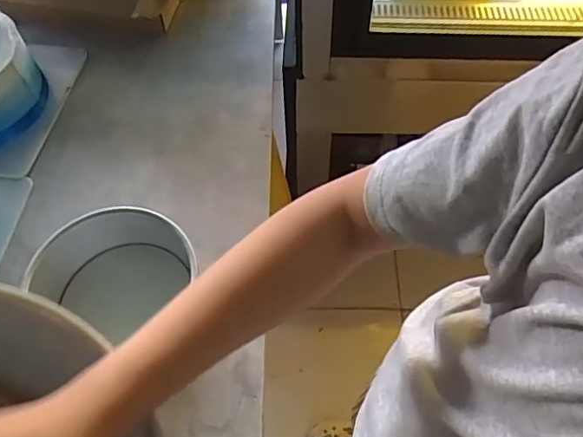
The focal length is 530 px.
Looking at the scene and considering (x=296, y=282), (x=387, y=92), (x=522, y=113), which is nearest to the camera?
(x=522, y=113)

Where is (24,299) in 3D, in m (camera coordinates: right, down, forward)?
(-0.151, 0.045, 0.302)

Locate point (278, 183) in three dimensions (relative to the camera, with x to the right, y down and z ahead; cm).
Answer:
(-2.8, -8.2, 118.7)

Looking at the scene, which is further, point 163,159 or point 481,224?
point 163,159

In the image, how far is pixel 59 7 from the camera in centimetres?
82.5

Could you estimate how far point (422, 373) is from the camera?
0.361 m

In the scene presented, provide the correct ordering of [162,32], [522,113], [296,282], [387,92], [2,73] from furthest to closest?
[387,92], [162,32], [2,73], [296,282], [522,113]

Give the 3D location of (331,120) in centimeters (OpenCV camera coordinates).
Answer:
(8.4, -20.6, 108.2)

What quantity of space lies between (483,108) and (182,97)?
2.072 ft

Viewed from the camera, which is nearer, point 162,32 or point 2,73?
point 2,73

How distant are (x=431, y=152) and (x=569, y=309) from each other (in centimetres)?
11.2

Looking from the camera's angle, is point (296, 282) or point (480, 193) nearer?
point (480, 193)

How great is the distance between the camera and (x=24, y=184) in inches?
29.99

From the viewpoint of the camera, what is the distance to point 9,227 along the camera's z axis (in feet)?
2.553

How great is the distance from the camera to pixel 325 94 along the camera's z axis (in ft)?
3.343

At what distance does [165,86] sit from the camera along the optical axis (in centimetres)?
83.9

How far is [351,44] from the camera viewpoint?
3.059ft

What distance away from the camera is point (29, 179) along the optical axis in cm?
75.2

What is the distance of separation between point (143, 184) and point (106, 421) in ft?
1.690

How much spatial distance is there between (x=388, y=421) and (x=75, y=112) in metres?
0.640

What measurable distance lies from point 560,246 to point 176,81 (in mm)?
736

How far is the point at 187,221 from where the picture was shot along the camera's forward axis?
28.20 inches

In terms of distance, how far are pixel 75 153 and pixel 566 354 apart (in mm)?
697
